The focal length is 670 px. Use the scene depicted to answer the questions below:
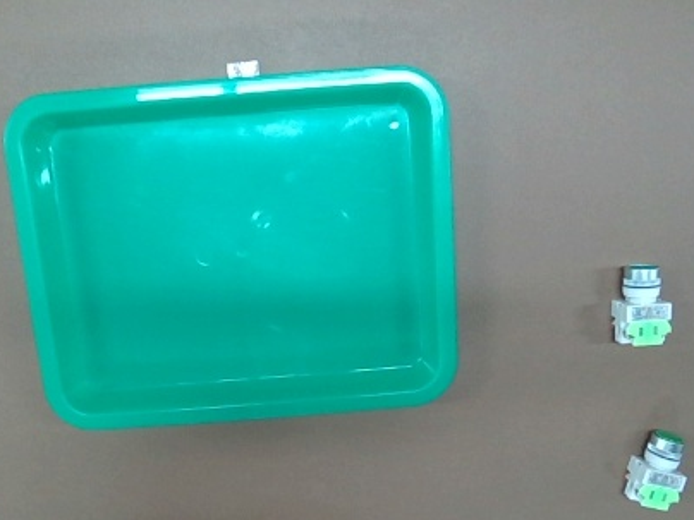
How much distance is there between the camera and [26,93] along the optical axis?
1.664 ft

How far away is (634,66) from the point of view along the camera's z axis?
53.9 cm

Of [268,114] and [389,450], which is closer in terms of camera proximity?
[268,114]

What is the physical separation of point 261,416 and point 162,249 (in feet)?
0.513

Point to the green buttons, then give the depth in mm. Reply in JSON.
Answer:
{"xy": [645, 308], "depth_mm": 541}

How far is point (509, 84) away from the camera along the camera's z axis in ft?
1.752

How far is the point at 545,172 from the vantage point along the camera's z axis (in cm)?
54.6

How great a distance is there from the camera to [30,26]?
0.501 m

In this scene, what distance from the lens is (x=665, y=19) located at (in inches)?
21.10

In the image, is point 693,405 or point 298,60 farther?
point 693,405

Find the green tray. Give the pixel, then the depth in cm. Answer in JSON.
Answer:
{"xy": [234, 84], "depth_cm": 49.1}

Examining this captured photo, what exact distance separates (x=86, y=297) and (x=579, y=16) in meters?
0.446

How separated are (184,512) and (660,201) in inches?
18.86

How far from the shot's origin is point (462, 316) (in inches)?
21.96

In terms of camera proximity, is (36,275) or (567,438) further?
(567,438)

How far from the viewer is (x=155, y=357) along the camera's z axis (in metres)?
0.543

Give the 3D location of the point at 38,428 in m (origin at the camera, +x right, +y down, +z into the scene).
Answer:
(-0.263, 0.143, 0.544)

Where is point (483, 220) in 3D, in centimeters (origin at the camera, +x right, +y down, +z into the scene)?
(10.9, -3.1, 54.8)

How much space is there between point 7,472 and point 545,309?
48.1 centimetres
